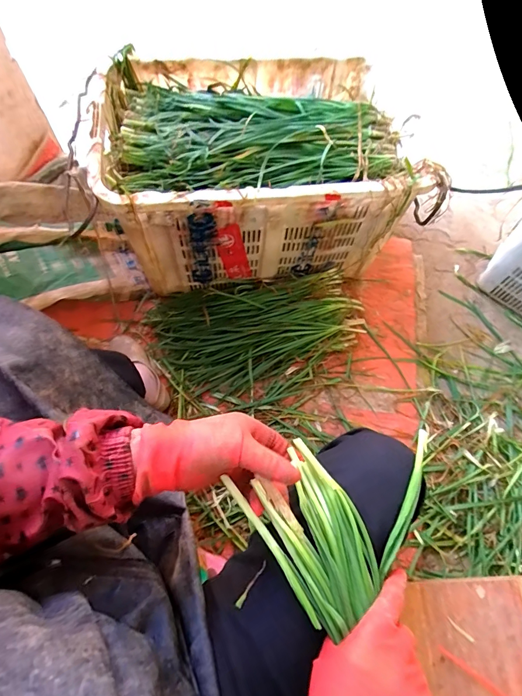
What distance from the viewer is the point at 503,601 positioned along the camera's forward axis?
46.2cm

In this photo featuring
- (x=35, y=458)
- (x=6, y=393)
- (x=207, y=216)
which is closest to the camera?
(x=35, y=458)

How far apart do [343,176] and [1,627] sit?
0.782 m

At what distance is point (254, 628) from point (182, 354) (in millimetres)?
601

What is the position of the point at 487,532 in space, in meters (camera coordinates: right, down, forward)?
(0.451, 0.367, 0.717)

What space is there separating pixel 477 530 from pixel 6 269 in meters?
1.093

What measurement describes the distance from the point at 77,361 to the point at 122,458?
0.904ft

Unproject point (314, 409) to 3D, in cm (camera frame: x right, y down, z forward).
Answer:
(12.4, 14.3, 83.7)

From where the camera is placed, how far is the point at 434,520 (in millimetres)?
731

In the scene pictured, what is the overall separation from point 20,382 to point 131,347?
1.391 ft

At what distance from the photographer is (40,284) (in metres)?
0.777

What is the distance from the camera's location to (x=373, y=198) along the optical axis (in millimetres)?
678

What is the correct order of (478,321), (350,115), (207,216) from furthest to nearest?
(478,321) > (350,115) > (207,216)

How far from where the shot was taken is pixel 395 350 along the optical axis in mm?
884

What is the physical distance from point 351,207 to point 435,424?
1.671 feet

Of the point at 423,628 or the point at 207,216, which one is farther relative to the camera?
the point at 207,216

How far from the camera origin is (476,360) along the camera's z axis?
35.25 inches

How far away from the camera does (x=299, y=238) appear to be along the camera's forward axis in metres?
0.776

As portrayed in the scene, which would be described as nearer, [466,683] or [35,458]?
[35,458]

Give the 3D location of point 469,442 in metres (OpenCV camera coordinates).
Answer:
(0.454, 0.207, 0.786)

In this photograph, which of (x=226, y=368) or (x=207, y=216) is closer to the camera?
(x=207, y=216)

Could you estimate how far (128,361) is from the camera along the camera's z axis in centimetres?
71.0

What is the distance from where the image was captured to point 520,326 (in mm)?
943
